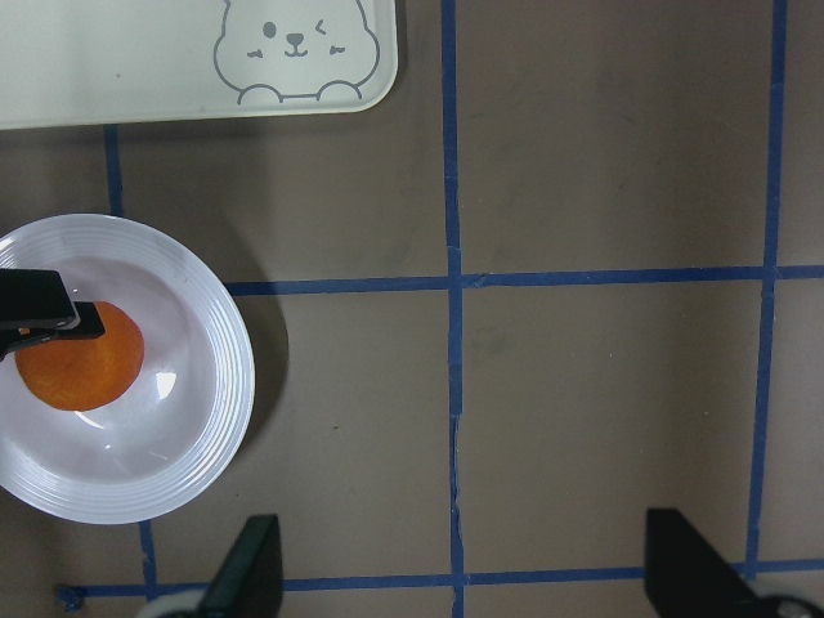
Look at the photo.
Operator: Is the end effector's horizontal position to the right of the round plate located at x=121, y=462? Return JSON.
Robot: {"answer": true}
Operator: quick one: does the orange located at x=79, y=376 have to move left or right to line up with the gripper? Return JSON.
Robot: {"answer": "right"}
